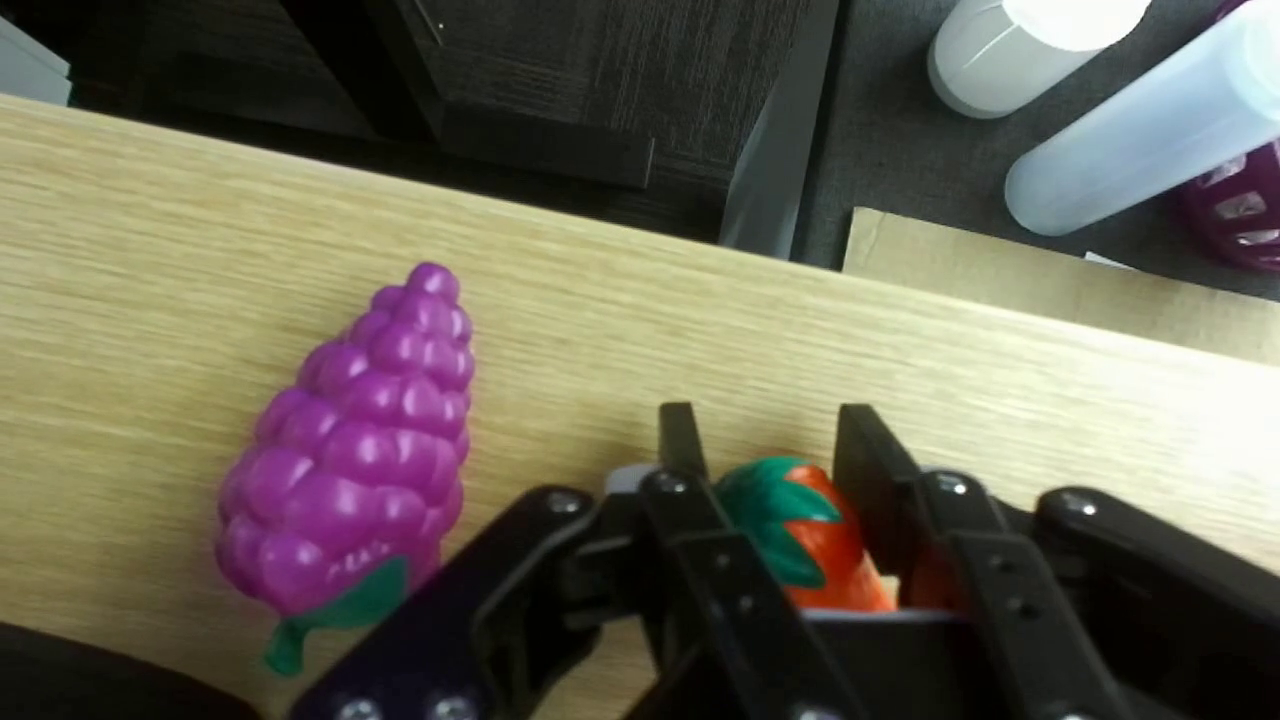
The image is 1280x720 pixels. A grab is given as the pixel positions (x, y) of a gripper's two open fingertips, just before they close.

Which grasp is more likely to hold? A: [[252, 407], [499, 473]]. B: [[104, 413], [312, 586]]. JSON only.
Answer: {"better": "A", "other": "finger_hits_object"}

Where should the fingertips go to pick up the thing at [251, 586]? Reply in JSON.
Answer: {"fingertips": [[254, 383], [506, 536]]}

